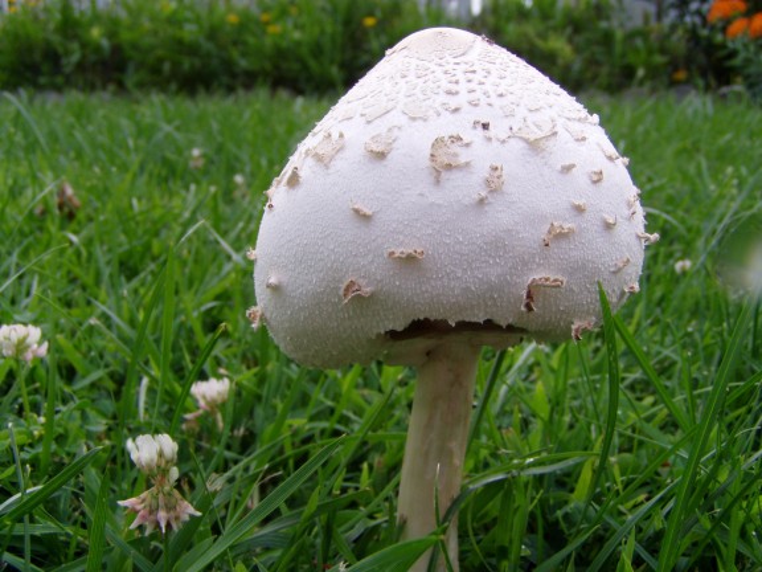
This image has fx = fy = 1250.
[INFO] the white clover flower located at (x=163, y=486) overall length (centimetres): 2
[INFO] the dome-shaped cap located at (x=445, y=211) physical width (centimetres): 9
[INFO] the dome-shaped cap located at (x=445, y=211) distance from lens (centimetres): 28
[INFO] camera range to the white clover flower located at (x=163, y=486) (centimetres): 29
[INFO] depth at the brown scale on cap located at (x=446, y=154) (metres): 0.29
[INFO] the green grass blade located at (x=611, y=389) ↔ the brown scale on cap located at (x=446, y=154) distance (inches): 3
